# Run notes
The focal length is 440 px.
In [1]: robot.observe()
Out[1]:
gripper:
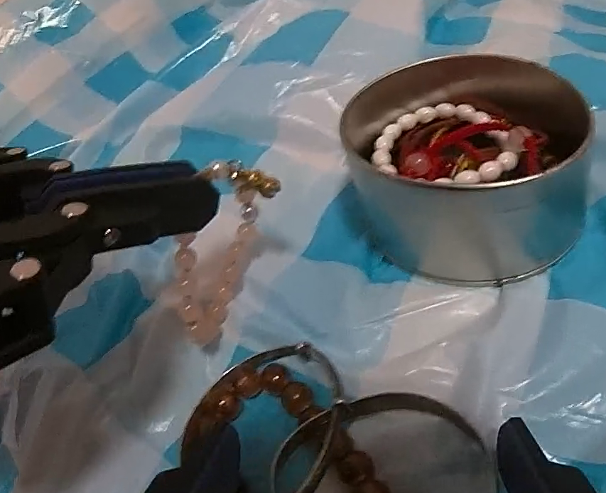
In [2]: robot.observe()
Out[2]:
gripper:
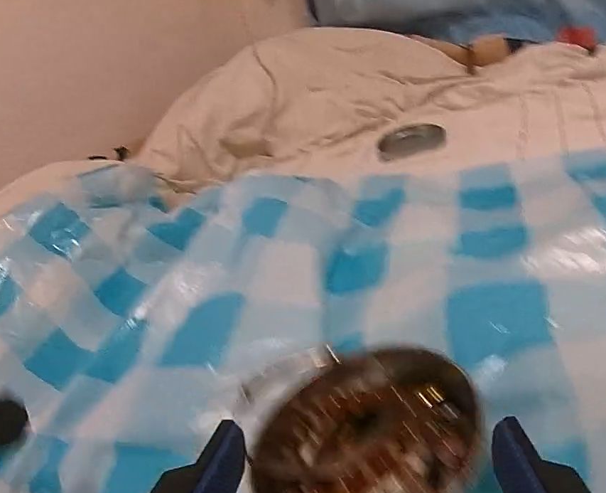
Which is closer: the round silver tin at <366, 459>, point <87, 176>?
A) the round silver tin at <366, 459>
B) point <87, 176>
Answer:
A)
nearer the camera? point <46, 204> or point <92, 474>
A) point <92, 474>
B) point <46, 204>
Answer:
A)
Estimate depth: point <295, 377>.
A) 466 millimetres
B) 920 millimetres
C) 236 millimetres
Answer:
C)
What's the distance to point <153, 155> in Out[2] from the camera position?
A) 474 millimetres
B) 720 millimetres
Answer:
B)
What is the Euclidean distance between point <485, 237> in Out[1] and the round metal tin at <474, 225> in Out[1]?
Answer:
7 millimetres.
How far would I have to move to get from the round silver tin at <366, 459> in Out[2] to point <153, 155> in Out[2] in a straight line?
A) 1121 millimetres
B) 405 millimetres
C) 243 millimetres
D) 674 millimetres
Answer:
D)
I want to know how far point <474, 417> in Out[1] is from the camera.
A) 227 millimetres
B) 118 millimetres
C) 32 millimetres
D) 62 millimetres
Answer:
B)
